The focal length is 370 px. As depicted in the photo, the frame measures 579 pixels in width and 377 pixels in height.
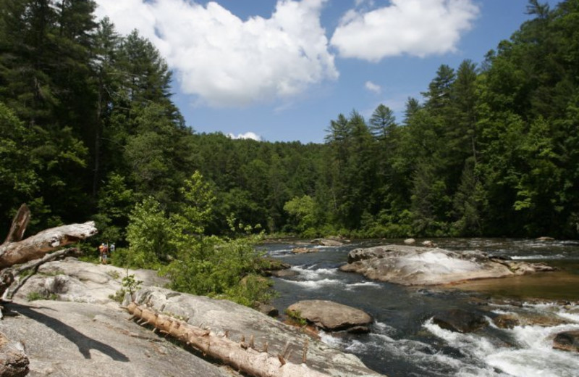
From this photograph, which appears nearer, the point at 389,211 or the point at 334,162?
the point at 389,211

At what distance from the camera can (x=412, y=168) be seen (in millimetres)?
59312

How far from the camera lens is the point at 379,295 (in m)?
17.5

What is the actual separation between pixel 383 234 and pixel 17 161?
4666 cm

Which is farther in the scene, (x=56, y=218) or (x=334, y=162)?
(x=334, y=162)

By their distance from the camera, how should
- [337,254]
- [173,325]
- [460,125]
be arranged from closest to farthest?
[173,325] → [337,254] → [460,125]

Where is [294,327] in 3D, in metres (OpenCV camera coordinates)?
(0.16, 4.08, 11.02)

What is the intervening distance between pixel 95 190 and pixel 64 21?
1188cm

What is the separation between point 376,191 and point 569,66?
3207 centimetres

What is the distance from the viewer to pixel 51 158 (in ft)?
74.5

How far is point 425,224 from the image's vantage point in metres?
49.6

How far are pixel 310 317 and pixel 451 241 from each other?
96.5 ft

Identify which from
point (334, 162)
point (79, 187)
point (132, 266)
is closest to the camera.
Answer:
point (132, 266)

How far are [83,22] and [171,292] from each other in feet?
81.9

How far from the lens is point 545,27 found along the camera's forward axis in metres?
45.9

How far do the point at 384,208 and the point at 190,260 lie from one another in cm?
5332

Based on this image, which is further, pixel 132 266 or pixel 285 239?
pixel 285 239

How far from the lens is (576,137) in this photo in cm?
3244

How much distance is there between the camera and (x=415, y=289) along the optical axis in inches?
714

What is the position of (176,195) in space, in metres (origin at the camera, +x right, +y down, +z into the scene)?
(-10.76, 0.65, 35.50)

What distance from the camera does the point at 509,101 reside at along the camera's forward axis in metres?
45.6

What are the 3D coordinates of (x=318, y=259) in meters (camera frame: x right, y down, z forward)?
(2.39, 5.90, 31.23)

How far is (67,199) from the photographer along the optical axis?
2455 centimetres
